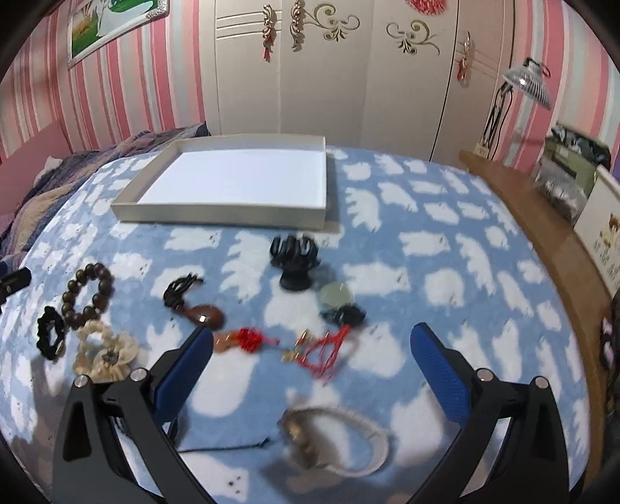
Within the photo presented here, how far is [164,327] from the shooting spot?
7.56 inches

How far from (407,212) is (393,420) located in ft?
0.911

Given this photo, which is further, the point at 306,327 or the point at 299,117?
the point at 299,117

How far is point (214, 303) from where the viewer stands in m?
0.216

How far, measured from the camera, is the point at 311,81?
0.885 meters

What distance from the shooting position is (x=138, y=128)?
4.881ft

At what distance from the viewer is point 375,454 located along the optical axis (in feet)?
0.398

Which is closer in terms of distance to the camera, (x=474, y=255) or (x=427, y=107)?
(x=474, y=255)

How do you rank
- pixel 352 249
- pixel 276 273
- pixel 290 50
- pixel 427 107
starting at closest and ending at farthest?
pixel 276 273 → pixel 352 249 → pixel 290 50 → pixel 427 107

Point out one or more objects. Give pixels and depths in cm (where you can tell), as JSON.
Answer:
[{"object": "red knotted cord charm", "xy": [313, 347]}, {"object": "brown wooden bead bracelet", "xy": [88, 294]}, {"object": "pale jade pendant", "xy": [336, 294], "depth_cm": 22.9}, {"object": "empty white tray", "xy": [217, 211], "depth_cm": 27.5}, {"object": "cream fabric flower", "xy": [105, 354]}, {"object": "lamp", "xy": [522, 81]}]

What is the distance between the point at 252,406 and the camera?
15.5 cm

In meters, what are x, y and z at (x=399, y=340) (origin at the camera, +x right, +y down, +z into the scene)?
(0.082, 0.080, 0.199)

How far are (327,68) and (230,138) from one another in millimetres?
764

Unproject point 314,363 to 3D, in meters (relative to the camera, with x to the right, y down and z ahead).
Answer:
(0.003, 0.091, 0.184)

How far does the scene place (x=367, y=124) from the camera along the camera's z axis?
1.033m

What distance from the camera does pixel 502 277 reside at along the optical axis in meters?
0.254

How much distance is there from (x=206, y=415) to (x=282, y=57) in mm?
1202

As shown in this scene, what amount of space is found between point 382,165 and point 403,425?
0.423 meters
